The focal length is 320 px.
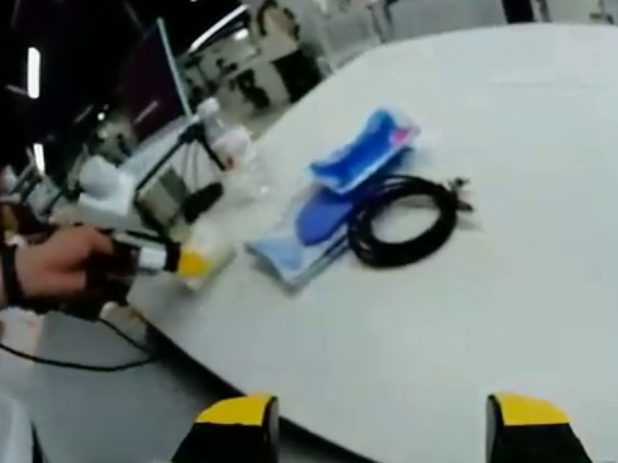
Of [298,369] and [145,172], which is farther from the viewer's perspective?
[145,172]

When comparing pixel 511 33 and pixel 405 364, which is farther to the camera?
pixel 511 33

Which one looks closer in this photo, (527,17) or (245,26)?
(527,17)

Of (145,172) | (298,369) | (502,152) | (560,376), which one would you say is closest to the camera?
(560,376)

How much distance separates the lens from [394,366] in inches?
8.20

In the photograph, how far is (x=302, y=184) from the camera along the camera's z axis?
476mm

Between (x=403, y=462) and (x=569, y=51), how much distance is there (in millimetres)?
793

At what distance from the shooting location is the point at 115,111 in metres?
3.50

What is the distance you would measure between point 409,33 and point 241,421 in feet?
4.33

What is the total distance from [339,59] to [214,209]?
2.43m

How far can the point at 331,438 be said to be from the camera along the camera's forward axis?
191mm

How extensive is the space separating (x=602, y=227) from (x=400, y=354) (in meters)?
0.20

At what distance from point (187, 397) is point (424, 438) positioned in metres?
0.25

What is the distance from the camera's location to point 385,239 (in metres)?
0.30

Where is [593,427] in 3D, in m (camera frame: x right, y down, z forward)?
(0.159, 0.114, 0.101)

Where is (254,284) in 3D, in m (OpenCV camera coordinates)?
(-0.063, 0.060, 0.359)

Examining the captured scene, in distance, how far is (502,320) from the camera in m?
0.19

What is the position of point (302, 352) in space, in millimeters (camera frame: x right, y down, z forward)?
(-8, 103, 259)

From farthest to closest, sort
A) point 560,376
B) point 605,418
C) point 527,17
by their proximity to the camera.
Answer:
point 527,17 → point 560,376 → point 605,418

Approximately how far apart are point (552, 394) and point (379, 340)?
0.443ft

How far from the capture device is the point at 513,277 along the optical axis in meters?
0.20

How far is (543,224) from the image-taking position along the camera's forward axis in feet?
0.72

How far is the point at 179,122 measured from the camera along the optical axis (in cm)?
61.6
